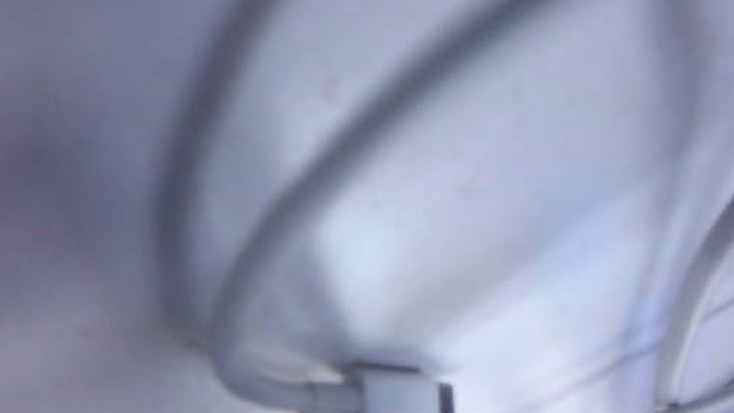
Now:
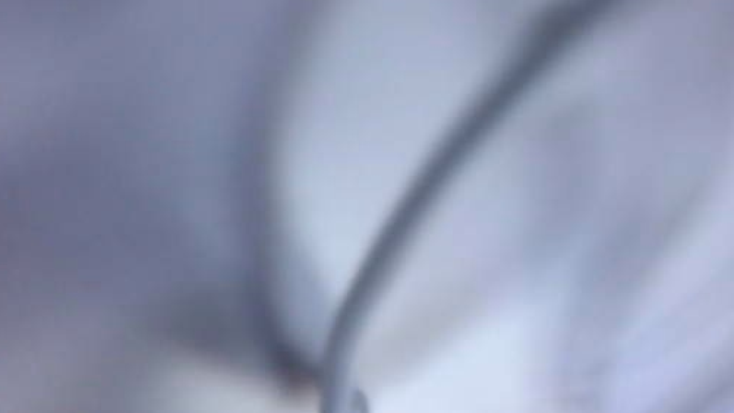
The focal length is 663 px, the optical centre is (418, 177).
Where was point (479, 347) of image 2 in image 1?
[581, 290]
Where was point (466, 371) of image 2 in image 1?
[563, 313]
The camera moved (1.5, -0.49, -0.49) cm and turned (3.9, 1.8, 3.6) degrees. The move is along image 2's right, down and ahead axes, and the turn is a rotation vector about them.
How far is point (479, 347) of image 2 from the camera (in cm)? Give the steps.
Match in image 1: (581, 290)
Lens distortion: small
Without the rotation = (581, 290) rotated by (-3.9, -1.8, -3.6) degrees = (569, 326)
Disparity in x = 569 - 479 = 90 px
Pixels from centre = 569 - 418 = 151 px
Depth = (focal length * move right - pixels from centre * move ahead) / disparity = (663 * 1.5 - 151 * (-0.49)) / 90 = (994.5 - (-73.99)) / 90 = 1068.49 / 90 = 11.9 cm
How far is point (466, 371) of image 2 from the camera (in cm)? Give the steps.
Match in image 1: (563, 313)
Lens distortion: small
Without the rotation = (563, 313) rotated by (-3.9, -1.8, -3.6) degrees = (553, 351)
Disparity in x = 553 - 466 = 87 px
Pixels from centre = 553 - 418 = 135 px
Depth = (focal length * move right - pixels from centre * move ahead) / disparity = (663 * 1.5 - 135 * (-0.49)) / 87 = (994.5 - (-66.15)) / 87 = 1060.65 / 87 = 12.2 cm
